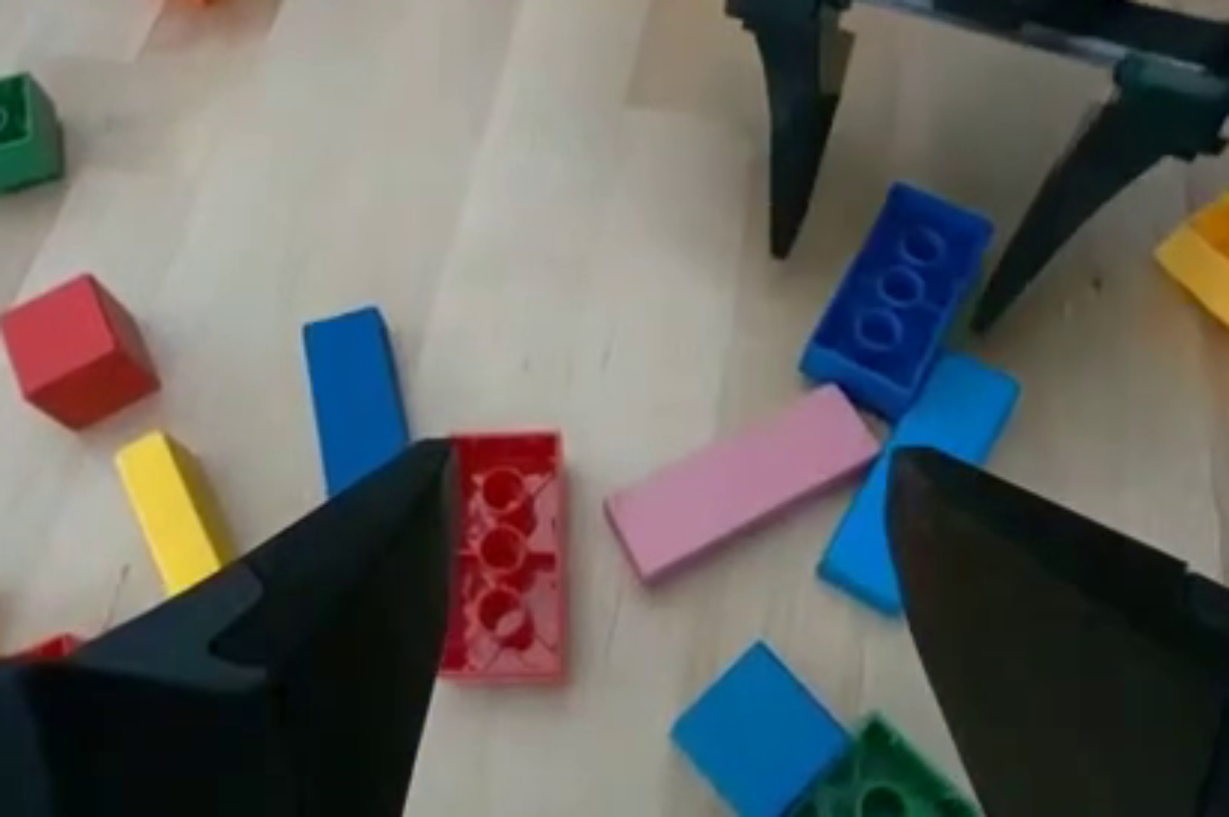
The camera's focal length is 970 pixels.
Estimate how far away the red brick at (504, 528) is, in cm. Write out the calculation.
Real size ≈ 6.4 cm
Edges: (504, 433), (504, 681)
Size in the image = 681 - 433 = 248 px
Depth = focal length × real size / size in the image = 970 × 6.4 / 248 = 25.0 cm
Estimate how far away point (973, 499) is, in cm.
8.7
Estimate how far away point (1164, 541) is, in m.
0.265
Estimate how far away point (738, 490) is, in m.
0.265
